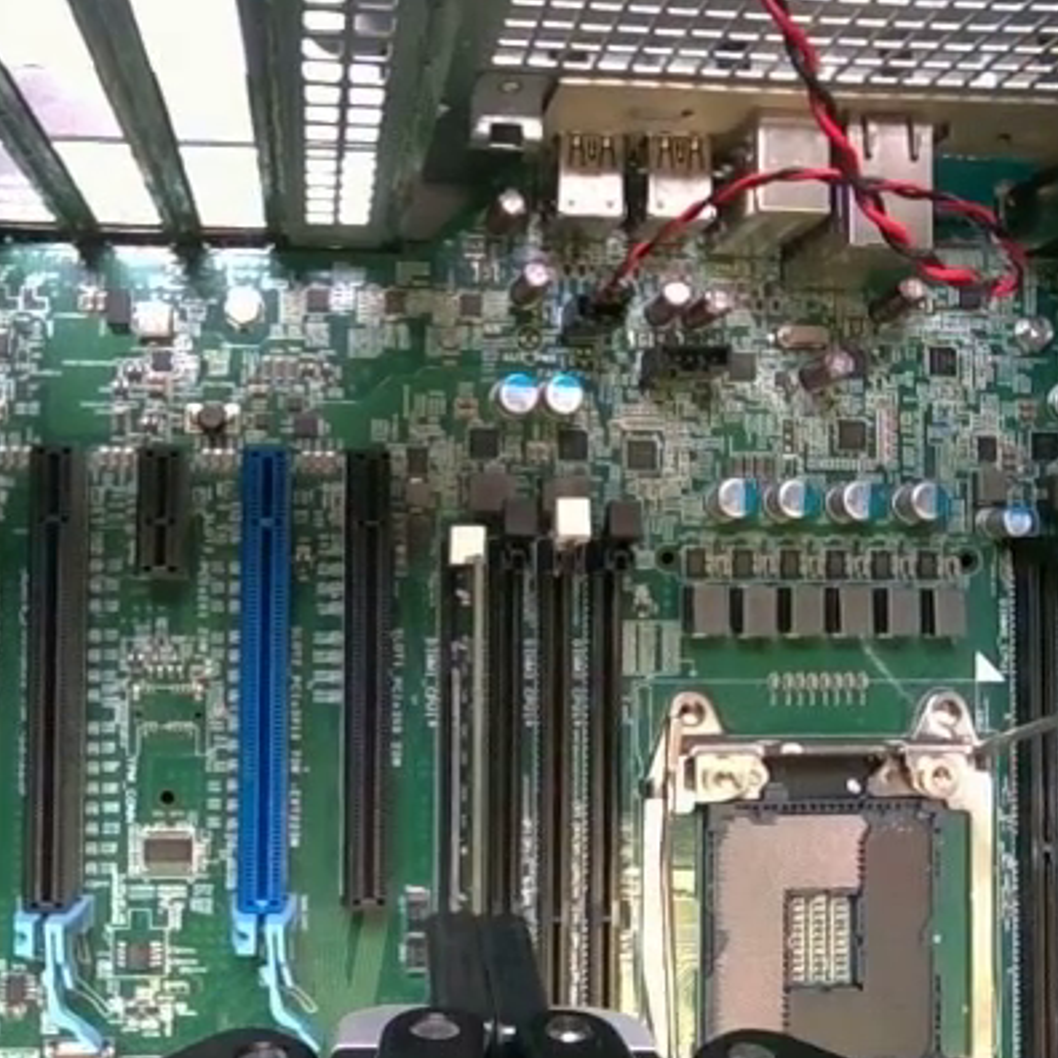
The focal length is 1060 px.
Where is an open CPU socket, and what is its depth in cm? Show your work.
Pixel: (829, 904)
Edges: (639, 903), (994, 900)
Apparent span = √((994 − 639)² + (903 − 900)²) = 355 px
True span ≈ 7.8 cm
Distance = focal length × true span / apparent span = 1060 × 7.8 / 355 = 23.3 cm
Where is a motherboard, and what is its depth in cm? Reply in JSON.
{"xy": [185, 786], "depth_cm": 21.3}
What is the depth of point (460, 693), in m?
0.22
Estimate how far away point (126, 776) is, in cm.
21.2
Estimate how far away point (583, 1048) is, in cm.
9.6
